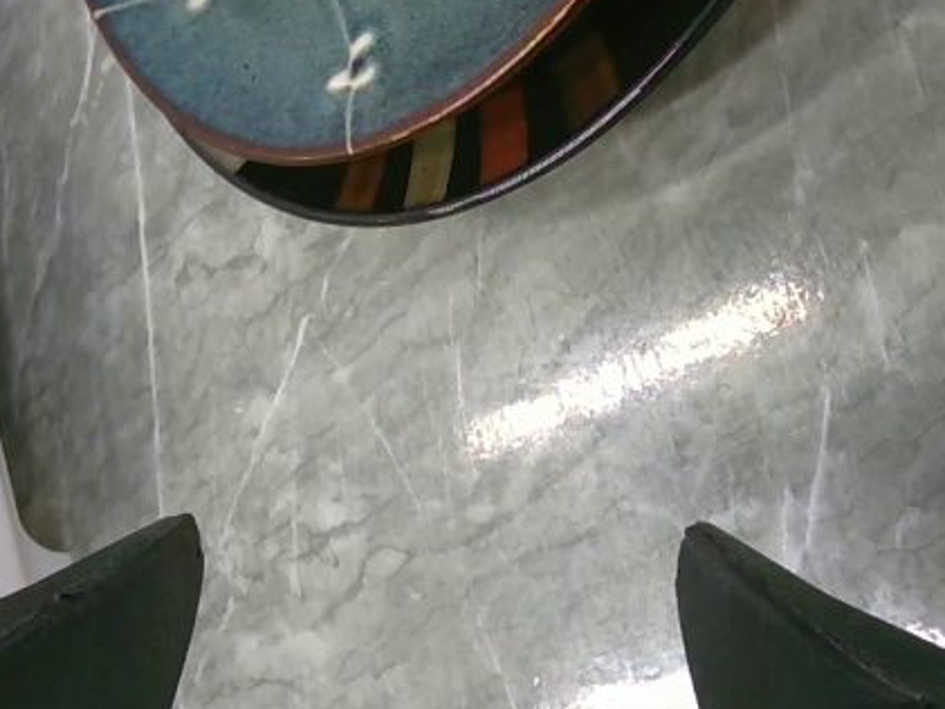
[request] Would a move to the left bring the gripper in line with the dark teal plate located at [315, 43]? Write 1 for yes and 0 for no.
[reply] 1
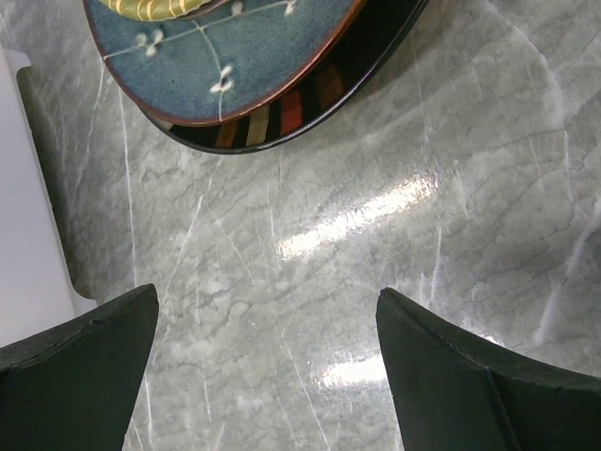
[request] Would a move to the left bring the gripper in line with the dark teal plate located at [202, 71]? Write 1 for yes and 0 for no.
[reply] 1
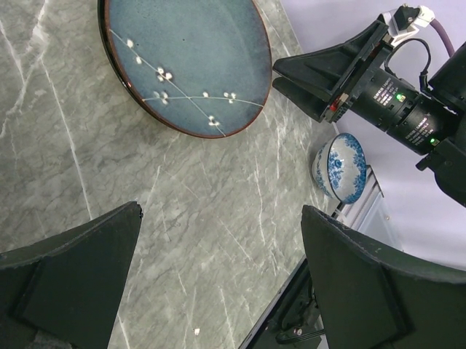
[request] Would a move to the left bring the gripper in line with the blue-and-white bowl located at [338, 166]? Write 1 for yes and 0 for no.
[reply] 0
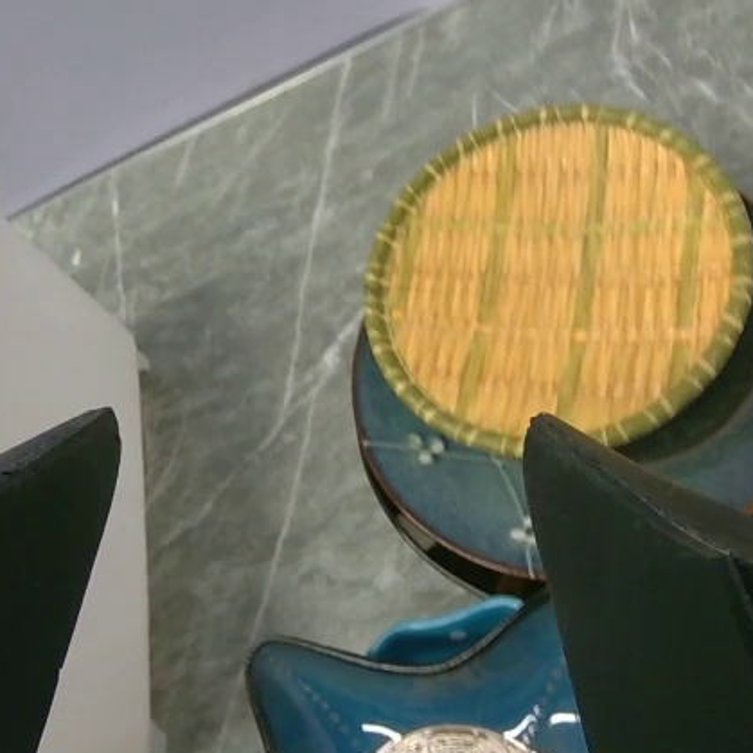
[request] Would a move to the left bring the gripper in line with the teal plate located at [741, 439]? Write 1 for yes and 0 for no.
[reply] 0
